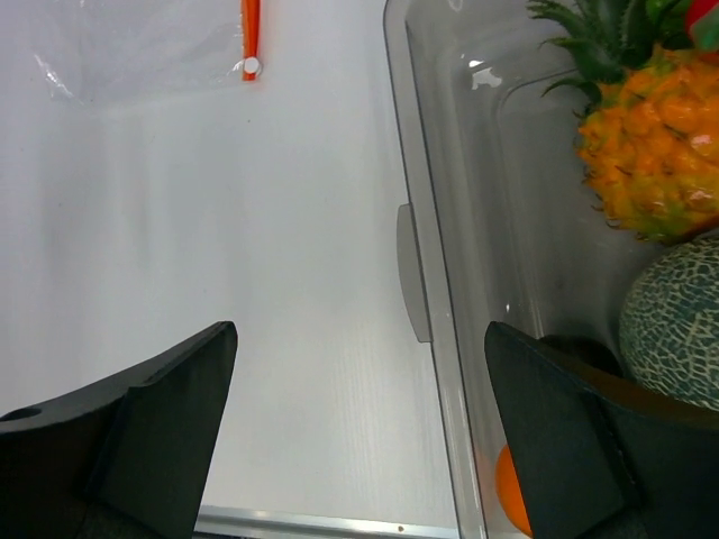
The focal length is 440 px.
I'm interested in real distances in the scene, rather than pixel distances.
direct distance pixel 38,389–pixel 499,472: 53.7 centimeters
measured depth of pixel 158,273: 46.8 centimeters
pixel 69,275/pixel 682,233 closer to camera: Pixel 682,233
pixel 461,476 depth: 26.6 centimeters
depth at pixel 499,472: 29.1 centimeters
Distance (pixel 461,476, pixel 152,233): 39.4 centimeters
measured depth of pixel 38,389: 52.6 centimeters
